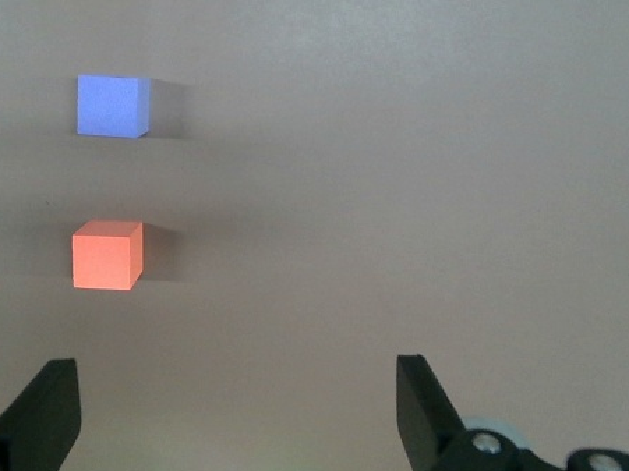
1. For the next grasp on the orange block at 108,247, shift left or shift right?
Left
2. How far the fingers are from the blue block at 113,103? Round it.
Approx. 43 centimetres
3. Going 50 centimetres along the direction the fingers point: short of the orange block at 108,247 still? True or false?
False
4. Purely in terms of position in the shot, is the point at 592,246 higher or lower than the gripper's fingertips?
Higher
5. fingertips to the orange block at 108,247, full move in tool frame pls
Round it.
16 centimetres left; 7 centimetres down; 41 centimetres forward
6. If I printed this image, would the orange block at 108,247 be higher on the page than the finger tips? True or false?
True
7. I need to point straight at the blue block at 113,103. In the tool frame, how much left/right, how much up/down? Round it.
15 centimetres left; 8 centimetres up
